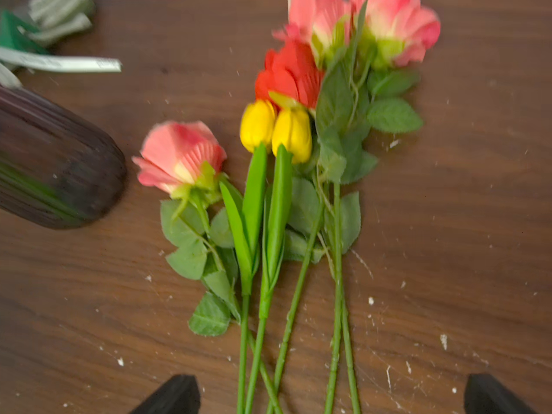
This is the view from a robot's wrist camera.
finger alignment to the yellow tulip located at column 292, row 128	left by 20 mm, up by 46 mm
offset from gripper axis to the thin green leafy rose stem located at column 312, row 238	left by 2 mm, down by 31 mm
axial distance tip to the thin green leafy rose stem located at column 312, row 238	152 mm
